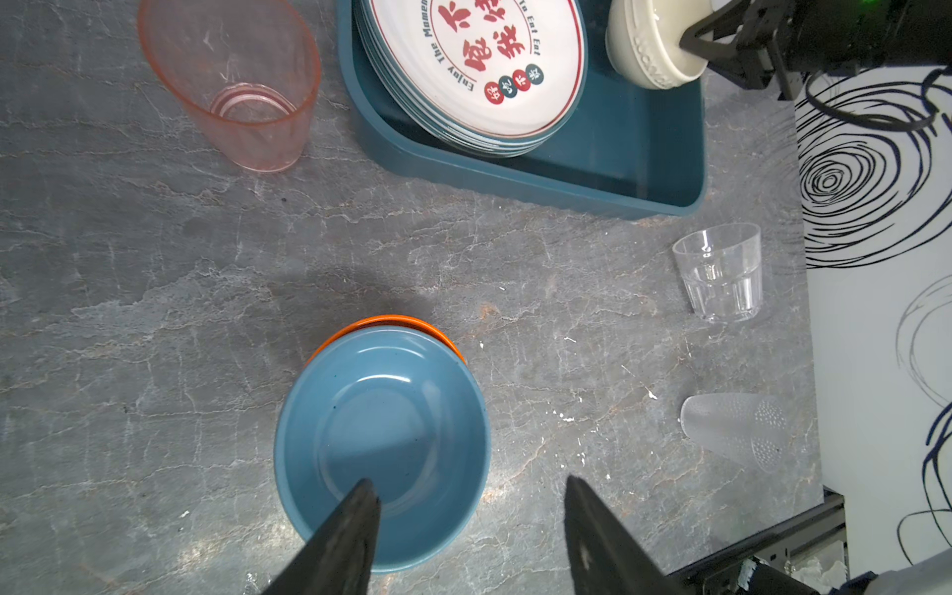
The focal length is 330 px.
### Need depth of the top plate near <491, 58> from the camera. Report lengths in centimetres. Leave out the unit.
28.5

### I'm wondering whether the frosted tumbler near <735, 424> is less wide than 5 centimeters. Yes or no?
No

